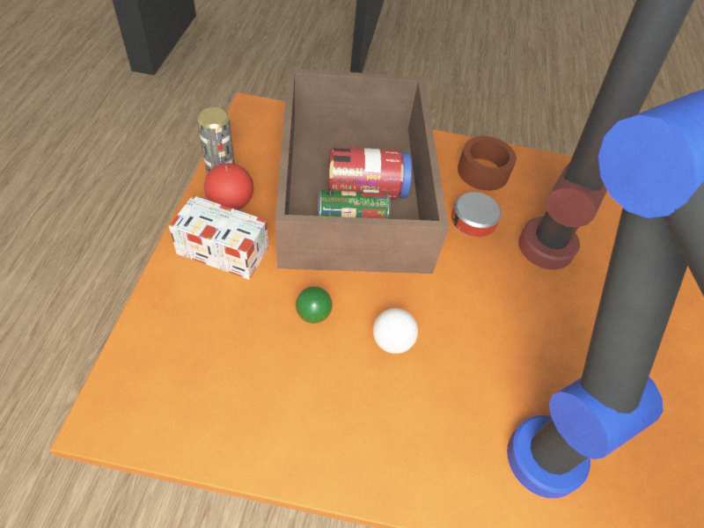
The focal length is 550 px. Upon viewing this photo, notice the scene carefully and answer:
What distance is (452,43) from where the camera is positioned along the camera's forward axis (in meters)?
2.67

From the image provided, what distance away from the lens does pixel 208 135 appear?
910mm

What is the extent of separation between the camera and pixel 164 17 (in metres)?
2.30

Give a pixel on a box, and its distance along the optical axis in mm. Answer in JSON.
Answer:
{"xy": [220, 237], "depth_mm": 836}

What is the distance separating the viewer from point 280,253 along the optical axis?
0.86 metres

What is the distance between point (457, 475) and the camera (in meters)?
0.72

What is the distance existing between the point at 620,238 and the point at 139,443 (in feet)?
2.03

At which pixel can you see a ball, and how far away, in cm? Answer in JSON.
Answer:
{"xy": [313, 304], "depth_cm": 80.1}

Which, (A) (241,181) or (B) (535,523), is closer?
(B) (535,523)

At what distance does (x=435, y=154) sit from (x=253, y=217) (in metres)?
0.32

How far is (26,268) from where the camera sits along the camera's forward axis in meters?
1.70

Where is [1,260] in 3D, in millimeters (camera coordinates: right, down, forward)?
(-1096, -10, 1706)

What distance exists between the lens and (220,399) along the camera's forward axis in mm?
757

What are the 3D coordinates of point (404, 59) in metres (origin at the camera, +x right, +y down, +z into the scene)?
(0.245, -0.957, 2.552)

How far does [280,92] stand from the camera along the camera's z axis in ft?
7.63

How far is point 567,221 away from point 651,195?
0.47 metres

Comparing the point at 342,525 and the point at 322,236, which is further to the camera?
the point at 342,525

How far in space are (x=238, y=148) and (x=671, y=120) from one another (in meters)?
0.82

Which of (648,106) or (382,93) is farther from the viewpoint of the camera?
(648,106)

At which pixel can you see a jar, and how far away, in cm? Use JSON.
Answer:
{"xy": [370, 171], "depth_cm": 93.7}
